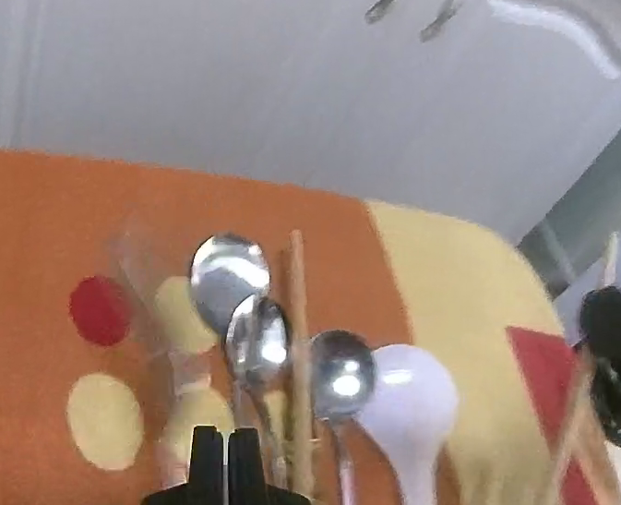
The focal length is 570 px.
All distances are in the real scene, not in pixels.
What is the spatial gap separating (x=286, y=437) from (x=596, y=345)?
145 mm

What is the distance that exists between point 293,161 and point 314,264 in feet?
1.355

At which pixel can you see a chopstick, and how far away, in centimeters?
[302, 354], 25.3 centimeters

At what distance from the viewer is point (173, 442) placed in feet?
0.710

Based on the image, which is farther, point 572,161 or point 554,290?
point 554,290

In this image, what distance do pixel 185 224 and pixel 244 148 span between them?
399 mm

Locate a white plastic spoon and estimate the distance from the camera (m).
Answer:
(412,418), 0.263 m

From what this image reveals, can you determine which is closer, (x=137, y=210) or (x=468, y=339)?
(x=137, y=210)

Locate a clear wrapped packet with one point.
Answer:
[154, 336]

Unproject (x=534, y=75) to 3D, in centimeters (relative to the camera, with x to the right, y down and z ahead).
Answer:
(29.8, -23.4, 68.2)

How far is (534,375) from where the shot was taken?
1.142 ft

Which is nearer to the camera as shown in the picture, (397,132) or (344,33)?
(344,33)

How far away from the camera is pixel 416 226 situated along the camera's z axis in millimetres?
388

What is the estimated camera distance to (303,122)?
666 millimetres

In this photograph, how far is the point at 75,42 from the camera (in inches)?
20.07

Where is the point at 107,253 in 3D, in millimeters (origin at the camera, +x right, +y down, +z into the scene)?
(-97, -1, 262)

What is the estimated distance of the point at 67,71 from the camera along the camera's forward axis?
1.755 ft

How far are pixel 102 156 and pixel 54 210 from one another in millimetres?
394

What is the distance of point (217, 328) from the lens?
0.257 meters

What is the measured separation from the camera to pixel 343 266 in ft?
1.079
